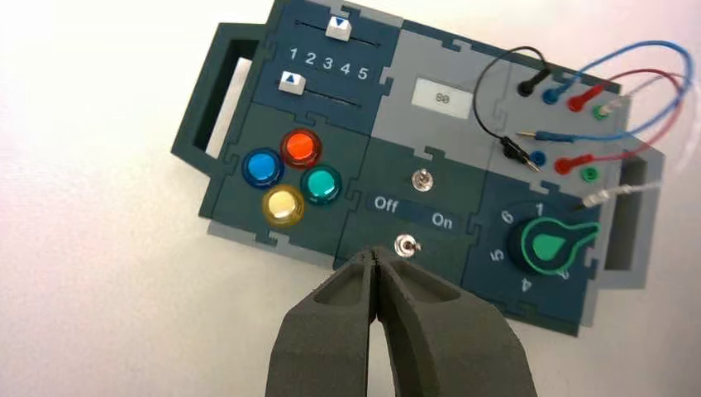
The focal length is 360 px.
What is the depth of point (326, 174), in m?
0.275
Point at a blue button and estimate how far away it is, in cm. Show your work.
Location: (263, 166)
Edges: (244, 178), (281, 159)
Apparent size = sqrt((281 - 244)**2 + (178 - 159)**2) = 42 px
Real size ~ 3.1 cm
Depth = focal length * real size / apparent size = 360 * 3.1 / 42 = 26.6 cm
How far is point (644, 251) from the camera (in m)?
0.289
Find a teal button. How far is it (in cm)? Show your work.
Location: (321, 185)
Edges: (300, 184), (340, 184)
Apparent size = 340 - 300 = 40 px
Real size ~ 3.1 cm
Depth = focal length * real size / apparent size = 360 * 3.1 / 40 = 27.9 cm
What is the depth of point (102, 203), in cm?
35.5
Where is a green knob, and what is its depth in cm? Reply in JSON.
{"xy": [553, 246], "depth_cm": 26.5}
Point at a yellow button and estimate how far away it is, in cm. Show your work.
Location: (282, 204)
Edges: (262, 210), (303, 200)
Apparent size = sqrt((303 - 262)**2 + (210 - 200)**2) = 42 px
Real size ~ 3.2 cm
Depth = focal length * real size / apparent size = 360 * 3.2 / 42 = 27.4 cm
